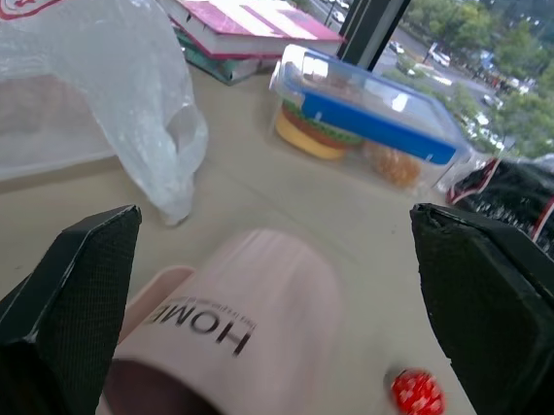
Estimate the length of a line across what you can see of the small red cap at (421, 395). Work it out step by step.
Real size ≈ 2.7 cm
Edge pixels: (392, 395), (443, 395)
Size in pixels = 443 − 392 = 51 px
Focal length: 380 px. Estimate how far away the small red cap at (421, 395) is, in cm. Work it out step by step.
Depth = focal length × real size ÷ size in pixels = 380 × 2.7 ÷ 51 = 20.1 cm
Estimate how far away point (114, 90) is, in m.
0.238
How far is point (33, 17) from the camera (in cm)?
22.7
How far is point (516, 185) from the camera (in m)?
0.382
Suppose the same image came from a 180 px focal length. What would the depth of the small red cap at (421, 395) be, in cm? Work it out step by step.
Depth = focal length × real size ÷ size in pixels = 180 × 2.7 ÷ 51 = 9.5 cm
